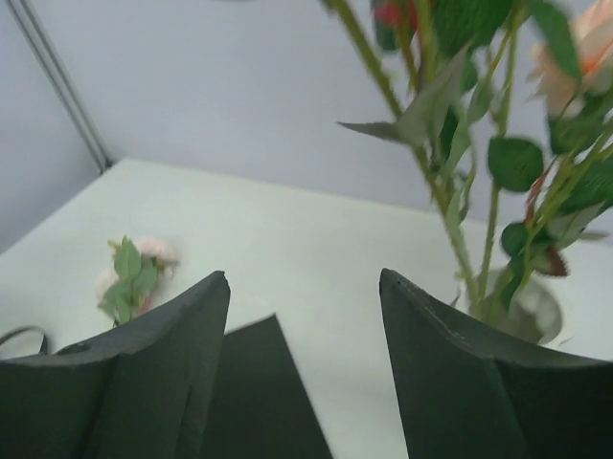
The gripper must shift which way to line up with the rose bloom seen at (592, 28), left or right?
To bring the tool in line with the rose bloom seen at (592, 28), nudge it right.
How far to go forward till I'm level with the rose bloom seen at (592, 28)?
Measured along the approach axis, the fingertips are short of the rose bloom seen at (592, 28) by 10.6 cm.
